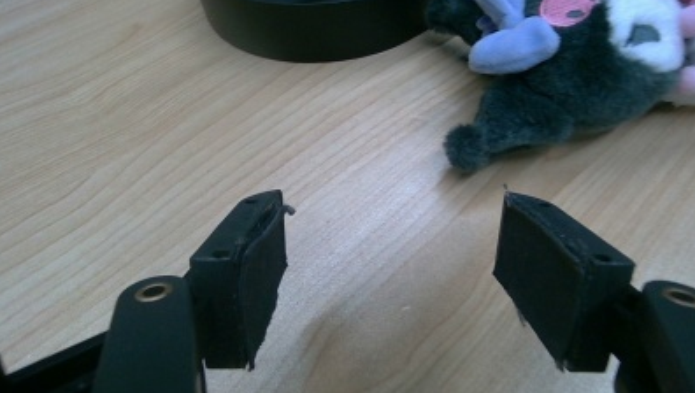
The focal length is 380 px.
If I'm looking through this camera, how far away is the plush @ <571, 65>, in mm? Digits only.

127

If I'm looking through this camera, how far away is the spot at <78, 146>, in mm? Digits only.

173

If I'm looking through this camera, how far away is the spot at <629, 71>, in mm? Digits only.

122

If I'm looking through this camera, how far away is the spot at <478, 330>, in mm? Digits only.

117

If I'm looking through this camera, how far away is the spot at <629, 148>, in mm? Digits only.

151

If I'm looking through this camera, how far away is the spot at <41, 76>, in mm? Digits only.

203

